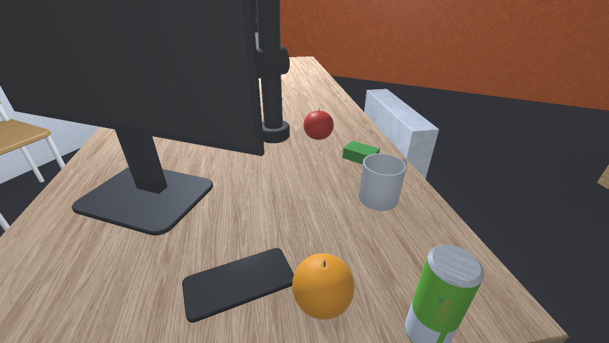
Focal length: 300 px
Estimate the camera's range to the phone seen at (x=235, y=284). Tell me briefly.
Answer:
About 425mm.
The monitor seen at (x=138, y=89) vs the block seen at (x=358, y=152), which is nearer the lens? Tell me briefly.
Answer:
The monitor, by the look of it.
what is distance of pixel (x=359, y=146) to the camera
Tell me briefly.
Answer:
I'd estimate 724mm.
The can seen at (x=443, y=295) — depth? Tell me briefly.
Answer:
296mm.
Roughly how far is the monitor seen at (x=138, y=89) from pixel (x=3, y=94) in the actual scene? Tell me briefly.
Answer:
My estimate is 2340mm.
